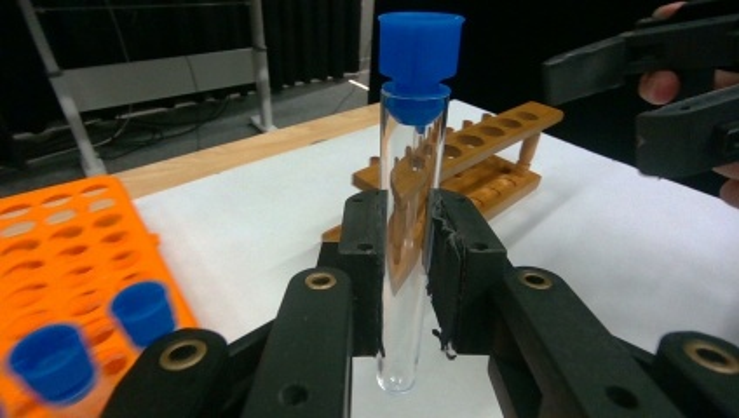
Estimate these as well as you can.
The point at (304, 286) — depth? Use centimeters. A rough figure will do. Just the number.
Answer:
7
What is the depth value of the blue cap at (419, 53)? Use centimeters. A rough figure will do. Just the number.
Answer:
6
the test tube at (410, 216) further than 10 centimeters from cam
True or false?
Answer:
False
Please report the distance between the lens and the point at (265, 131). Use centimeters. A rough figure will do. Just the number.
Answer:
184
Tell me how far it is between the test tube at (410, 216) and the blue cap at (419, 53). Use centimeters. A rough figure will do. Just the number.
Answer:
3
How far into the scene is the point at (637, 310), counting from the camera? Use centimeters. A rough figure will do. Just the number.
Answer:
28
